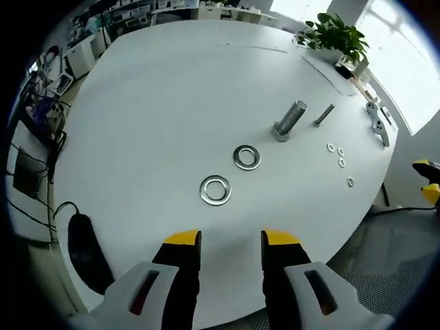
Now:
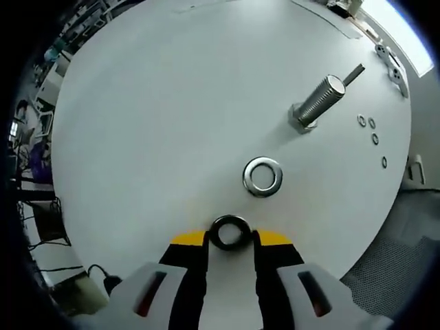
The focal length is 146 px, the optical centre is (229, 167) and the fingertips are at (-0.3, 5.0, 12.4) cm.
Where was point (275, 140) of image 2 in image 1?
[258, 139]
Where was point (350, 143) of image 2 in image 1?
[318, 158]
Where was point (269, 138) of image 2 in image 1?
[254, 137]
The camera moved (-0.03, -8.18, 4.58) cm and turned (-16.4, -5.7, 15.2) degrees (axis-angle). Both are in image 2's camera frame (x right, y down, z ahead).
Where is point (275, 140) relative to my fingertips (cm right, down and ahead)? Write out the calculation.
Match in image 1: (258, 139)
Lens distortion: small
With the camera's turn undone = (258, 139) rotated by (16.4, 5.7, -15.2) degrees = (262, 81)
Shift in y = 81 - 140 = -59 px
Pixels from centre = 81 - 167 = -86 px
Depth = (focal length * move down - pixels from centre * move ahead) / shift = (146 * (-8.18) - (-86) * 4.58) / (-59) = (-1194.28 - (-393.88)) / (-59) = -800.4 / (-59) = 13.6 cm
Right of the camera: about 4.5 cm
Down from the camera: about -2.6 cm
Offset = (right, down, depth) - fingertips = (4.5, -2.6, 13.6) - (-0.3, 5.0, 12.4) = (4.8, -7.6, 1.2) cm
Between the fingers? no
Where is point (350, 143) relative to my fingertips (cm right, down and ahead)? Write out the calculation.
Match in image 1: (318, 158)
Lens distortion: large, but it has little effect on this depth
With the camera's turn undone = (318, 158) rotated by (16.4, 5.7, -15.2) degrees = (336, 82)
Shift in y = 82 - 143 = -61 px
Pixels from centre = 82 - 167 = -85 px
Depth = (focal length * move down - pixels from centre * move ahead) / shift = (146 * (-8.18) - (-85) * 4.58) / (-61) = (-1194.28 - (-389.3)) / (-61) = -804.98 / (-61) = 13.2 cm
Right of the camera: about 15.1 cm
Down from the camera: about -3.0 cm
Offset = (right, down, depth) - fingertips = (15.1, -3.0, 13.2) - (-0.3, 5.0, 12.4) = (15.4, -8.0, 0.8) cm
Between the fingers? no
